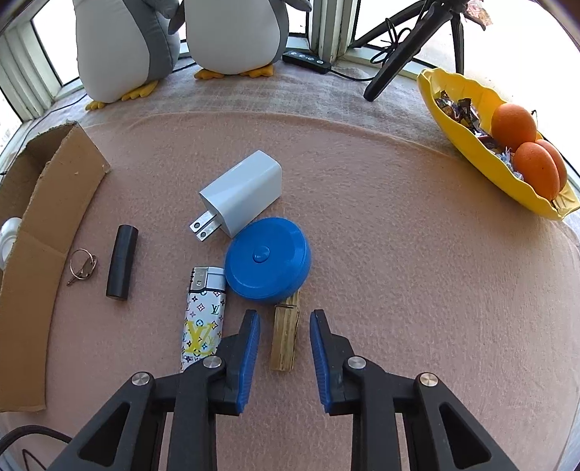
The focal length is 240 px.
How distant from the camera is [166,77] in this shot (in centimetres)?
26.8

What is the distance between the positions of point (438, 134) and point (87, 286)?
36.7 centimetres

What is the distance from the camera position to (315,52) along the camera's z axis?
0.888 feet

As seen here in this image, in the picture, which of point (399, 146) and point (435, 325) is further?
point (399, 146)

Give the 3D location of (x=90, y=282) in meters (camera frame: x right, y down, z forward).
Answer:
(-0.155, 0.032, 0.136)

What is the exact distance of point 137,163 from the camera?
0.185 metres

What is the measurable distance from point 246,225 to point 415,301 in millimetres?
121

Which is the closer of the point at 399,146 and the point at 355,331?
the point at 355,331

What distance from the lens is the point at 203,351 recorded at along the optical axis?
11.3 centimetres

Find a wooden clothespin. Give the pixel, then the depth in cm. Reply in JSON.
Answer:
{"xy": [283, 340], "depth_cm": 11.5}

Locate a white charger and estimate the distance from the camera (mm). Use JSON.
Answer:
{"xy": [241, 192], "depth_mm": 129}

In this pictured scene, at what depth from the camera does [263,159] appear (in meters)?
0.139

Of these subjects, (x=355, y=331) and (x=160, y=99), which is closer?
(x=355, y=331)

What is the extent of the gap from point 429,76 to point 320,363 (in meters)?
0.300

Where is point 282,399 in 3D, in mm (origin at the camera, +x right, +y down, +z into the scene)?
(-4, 91, 112)

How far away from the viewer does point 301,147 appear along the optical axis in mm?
190

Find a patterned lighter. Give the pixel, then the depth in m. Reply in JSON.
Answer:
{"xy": [201, 318], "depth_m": 0.121}

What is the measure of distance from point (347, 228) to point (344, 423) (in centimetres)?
12.5

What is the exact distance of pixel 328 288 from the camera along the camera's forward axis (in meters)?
0.140

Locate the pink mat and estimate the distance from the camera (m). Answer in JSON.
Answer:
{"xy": [399, 257], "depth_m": 0.150}

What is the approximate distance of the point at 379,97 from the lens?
0.238 meters

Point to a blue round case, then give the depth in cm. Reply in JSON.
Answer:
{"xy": [267, 261], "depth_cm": 12.5}
